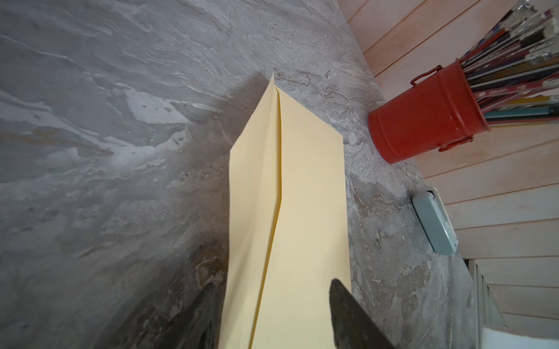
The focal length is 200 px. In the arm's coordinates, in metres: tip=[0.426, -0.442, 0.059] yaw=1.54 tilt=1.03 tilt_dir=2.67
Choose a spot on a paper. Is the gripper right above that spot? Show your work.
Paper: at (288, 244)
Going straight down, the gripper lands at: (241, 285)
Error right in the picture ≈ 0.038 m
Error up in the picture ≈ 0.025 m
Picture right, in the arm's axes = (cos(yaw), sin(yaw)) = (cos(1.54), sin(1.54)) = (0.031, 1.000)
Picture up, in the arm's axes = (-sin(yaw), cos(yaw)) = (-1.000, 0.031)
Move = error right × picture right + error up × picture up = 0.038 × (0.031, 1.000) + 0.025 × (-1.000, 0.031) = (-0.024, 0.039) m
New position = tip + move = (0.426, -0.442) + (-0.024, 0.039) = (0.402, -0.403) m
Distance to move = √((-0.024)² + 0.039²) = 0.046 m
Lined up (within 0.02 m)? 0.046 ≥ 0.02, so no
